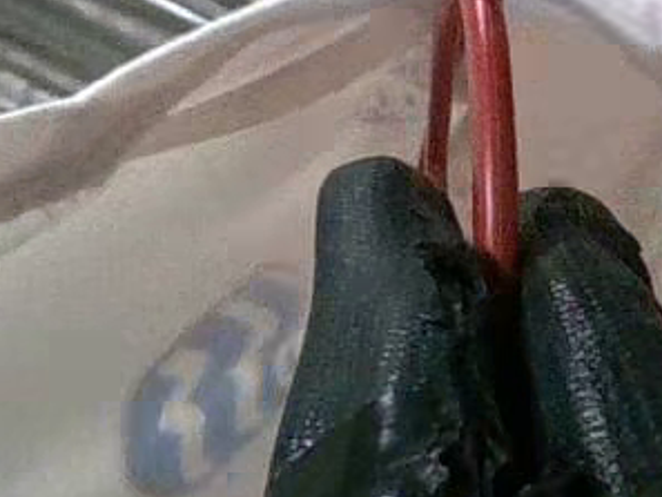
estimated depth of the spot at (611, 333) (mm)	68
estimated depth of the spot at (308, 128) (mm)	145
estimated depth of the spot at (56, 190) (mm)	145
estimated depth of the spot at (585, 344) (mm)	67
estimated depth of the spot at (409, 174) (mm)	88
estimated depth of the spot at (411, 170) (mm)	90
